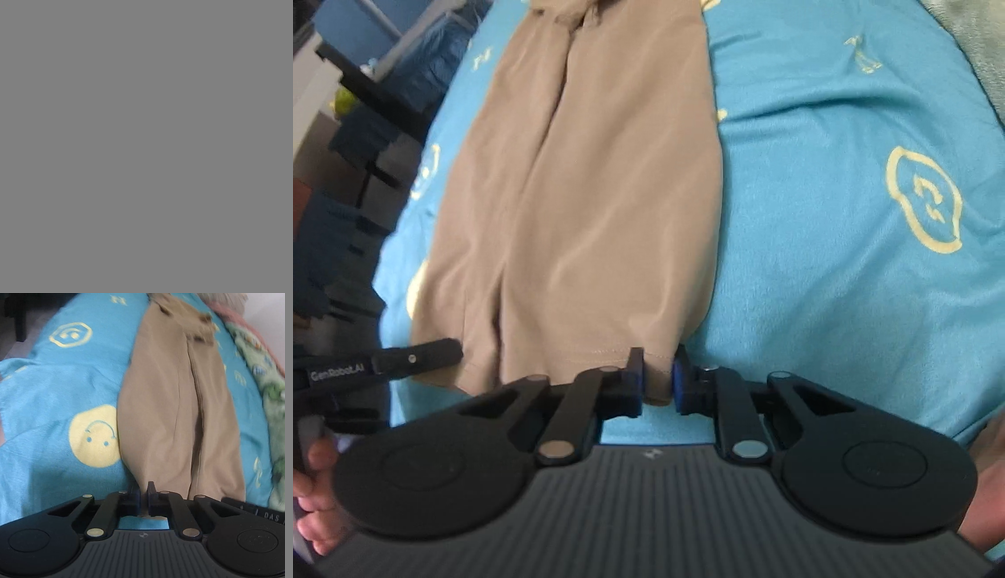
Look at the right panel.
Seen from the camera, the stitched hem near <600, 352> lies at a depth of 15.4 cm.
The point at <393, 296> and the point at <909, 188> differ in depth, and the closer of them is the point at <909, 188>.
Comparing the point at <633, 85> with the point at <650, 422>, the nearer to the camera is the point at <650, 422>.
